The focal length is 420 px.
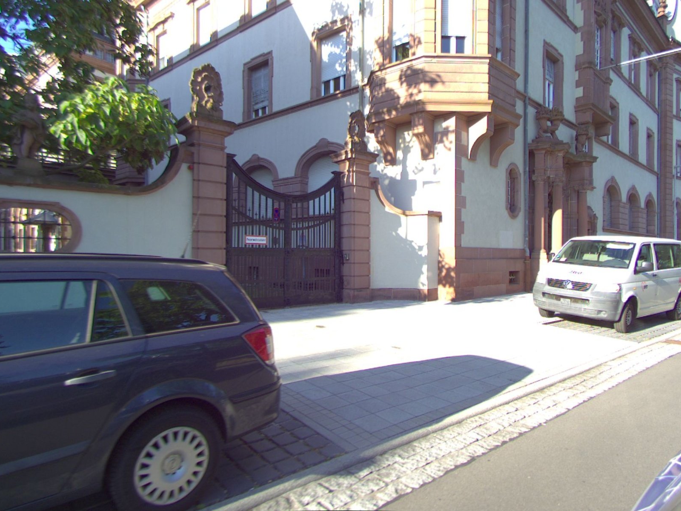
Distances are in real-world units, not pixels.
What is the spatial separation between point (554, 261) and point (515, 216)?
188 inches

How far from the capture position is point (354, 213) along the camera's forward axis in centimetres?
1148

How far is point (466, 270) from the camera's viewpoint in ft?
40.3

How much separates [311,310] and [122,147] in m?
5.30

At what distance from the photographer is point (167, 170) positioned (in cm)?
874

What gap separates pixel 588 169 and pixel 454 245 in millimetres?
9092

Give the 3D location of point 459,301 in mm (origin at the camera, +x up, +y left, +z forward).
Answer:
(-1259, -3356, 11905)

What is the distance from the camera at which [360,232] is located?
11.6m

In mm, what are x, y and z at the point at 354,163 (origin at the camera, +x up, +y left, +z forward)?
(2424, -388, 11527)

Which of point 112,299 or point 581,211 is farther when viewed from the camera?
point 581,211

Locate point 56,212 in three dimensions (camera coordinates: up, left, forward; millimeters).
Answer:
(719, 4903, 7331)

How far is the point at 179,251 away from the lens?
341 inches

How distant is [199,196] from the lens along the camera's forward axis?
28.8 ft

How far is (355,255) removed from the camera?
11493mm

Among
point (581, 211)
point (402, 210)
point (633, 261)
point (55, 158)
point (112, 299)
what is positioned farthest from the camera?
point (581, 211)

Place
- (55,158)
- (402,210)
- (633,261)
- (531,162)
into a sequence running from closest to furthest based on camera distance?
(633,261) → (55,158) → (402,210) → (531,162)

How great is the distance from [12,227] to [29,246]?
1.28 feet

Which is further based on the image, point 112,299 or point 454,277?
point 454,277

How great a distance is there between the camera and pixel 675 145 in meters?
28.6

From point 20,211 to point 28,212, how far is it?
111 millimetres

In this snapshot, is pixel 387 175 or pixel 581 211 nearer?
pixel 387 175

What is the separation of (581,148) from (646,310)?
33.7 ft

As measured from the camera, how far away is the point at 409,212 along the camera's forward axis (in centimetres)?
1206
